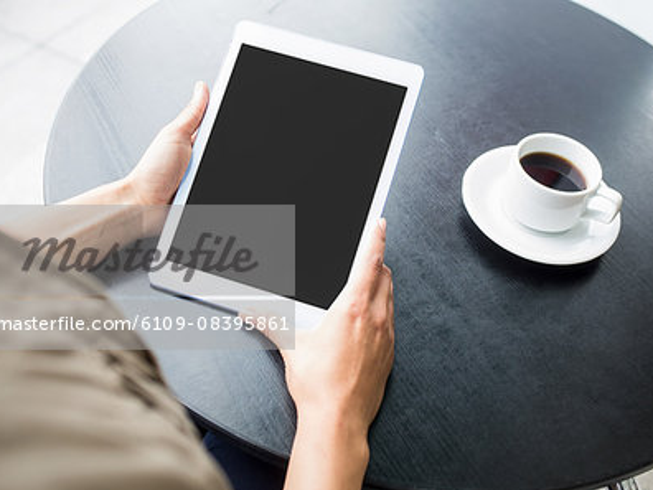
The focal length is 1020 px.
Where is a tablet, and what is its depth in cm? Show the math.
Pixel: (295, 160)
Opposite edges: (230, 309), (342, 48)
Apparent span = √((342 - 230)² + (309 - 48)²) = 284 px
Real span ≈ 24.4 cm
Distance from the camera = focal length · real span / apparent span = 1020 · 24.4 / 284 = 87.6 cm
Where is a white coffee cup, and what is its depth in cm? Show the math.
Pixel: (554, 200)
Opposite edges: (507, 174), (620, 205)
Apparent span = √((620 - 507)² + (205 - 174)²) = 117 px
Real span ≈ 10.1 cm
Distance from the camera = focal length · real span / apparent span = 1020 · 10.1 / 117 = 88.1 cm
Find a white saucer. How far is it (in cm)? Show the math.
Pixel: (521, 235)
Opposite edges: (464, 182), (594, 258)
Apparent span = √((594 - 464)² + (258 - 182)²) = 151 px
Real span ≈ 13.2 cm
Distance from the camera = focal length · real span / apparent span = 1020 · 13.2 / 151 = 89.2 cm
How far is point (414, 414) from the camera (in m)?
0.810
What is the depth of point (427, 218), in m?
0.914
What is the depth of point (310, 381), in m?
0.797
